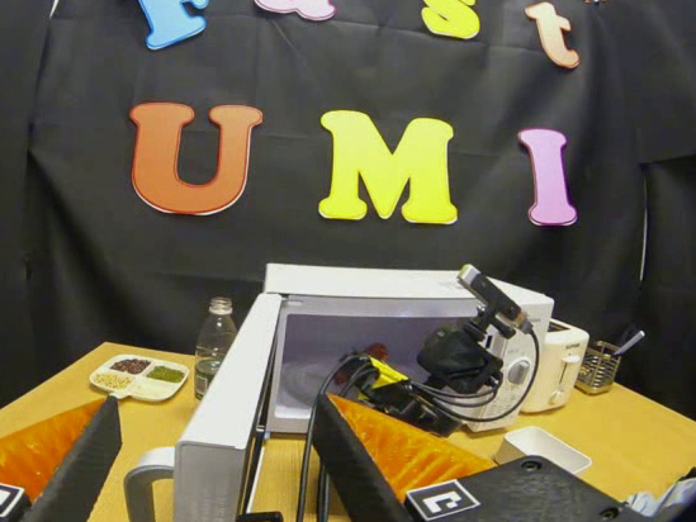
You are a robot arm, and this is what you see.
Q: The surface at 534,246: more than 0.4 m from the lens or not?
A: yes
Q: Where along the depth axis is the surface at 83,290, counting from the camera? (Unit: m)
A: About 0.779 m.
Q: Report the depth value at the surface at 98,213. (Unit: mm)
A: Estimated at 760 mm.
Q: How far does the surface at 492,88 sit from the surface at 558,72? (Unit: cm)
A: Somewhere around 28.2 cm.
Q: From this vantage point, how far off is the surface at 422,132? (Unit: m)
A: Maybe 0.964 m.
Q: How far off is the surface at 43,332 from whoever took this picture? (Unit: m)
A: 0.757 m or so.
